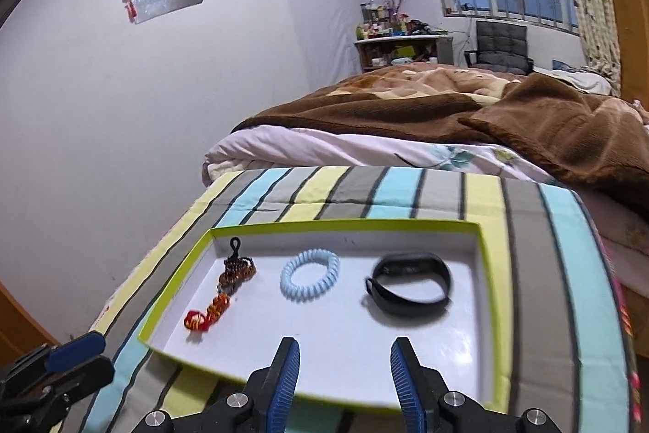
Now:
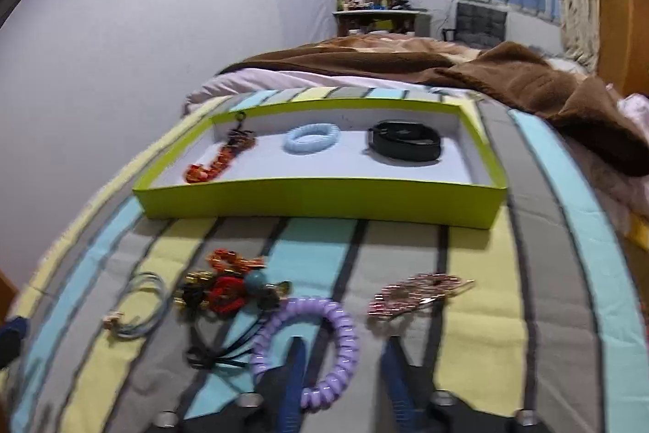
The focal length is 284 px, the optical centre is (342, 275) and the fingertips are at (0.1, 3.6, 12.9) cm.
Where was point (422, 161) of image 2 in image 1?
[426, 316]
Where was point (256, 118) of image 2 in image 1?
[254, 236]
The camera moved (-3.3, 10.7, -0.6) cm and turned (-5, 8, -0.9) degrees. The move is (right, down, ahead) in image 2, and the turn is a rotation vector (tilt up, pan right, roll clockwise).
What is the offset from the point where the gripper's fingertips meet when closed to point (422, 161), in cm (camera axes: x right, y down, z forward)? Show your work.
Same point in image 1: (426, 316)
Lens distortion: too large to triangulate
Estimated depth ≈ 21.4 cm
Right of the camera ≈ 6.6 cm
Down from the camera ≈ -9.4 cm
From the fingertips = (right, down, depth) − fingertips = (6.6, -9.4, 21.4) − (0.1, 3.6, 12.9) = (6.5, -13.0, 8.5) cm
Between the fingers? no
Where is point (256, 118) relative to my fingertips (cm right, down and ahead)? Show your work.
Same point in image 1: (254, 236)
Lens distortion: too large to triangulate
Estimated depth ≈ 26.7 cm
Right of the camera ≈ -9.6 cm
Down from the camera ≈ -17.3 cm
From the fingertips = (right, down, depth) − fingertips = (-9.6, -17.3, 26.7) − (0.1, 3.6, 12.9) = (-9.7, -20.9, 13.8) cm
Between the fingers? no
